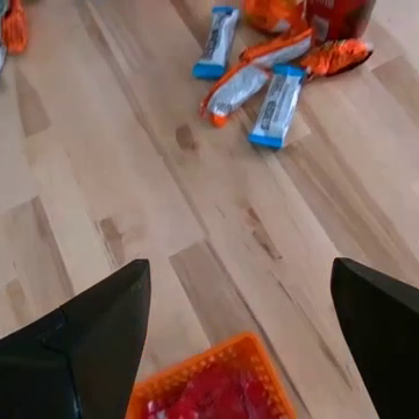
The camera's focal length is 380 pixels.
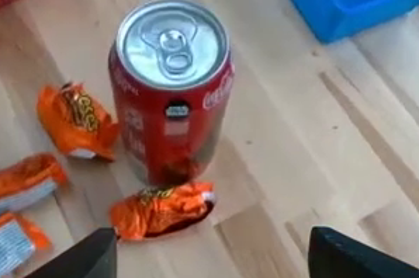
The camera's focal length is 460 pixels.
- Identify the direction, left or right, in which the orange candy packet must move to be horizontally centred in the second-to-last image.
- left
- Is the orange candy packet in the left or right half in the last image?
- left
